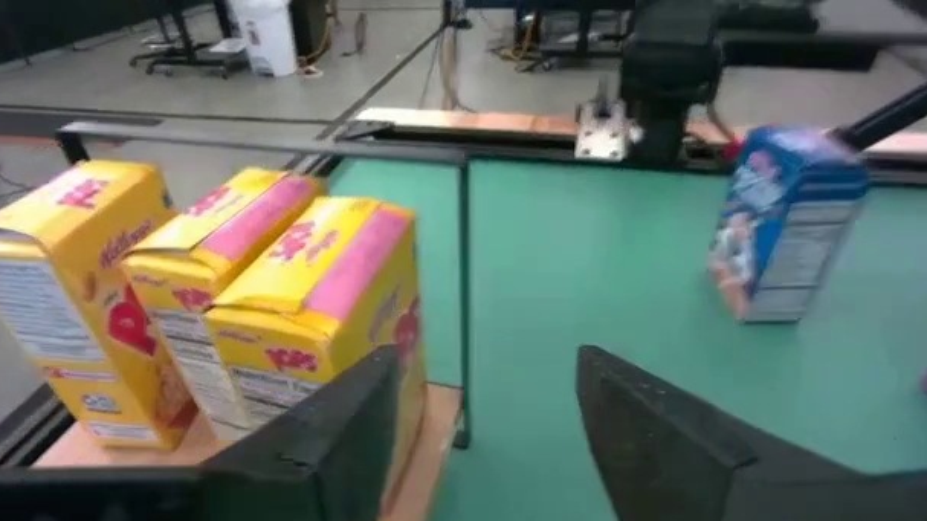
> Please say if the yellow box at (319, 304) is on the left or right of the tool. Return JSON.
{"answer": "left"}
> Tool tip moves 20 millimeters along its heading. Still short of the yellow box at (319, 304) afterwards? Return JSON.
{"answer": true}
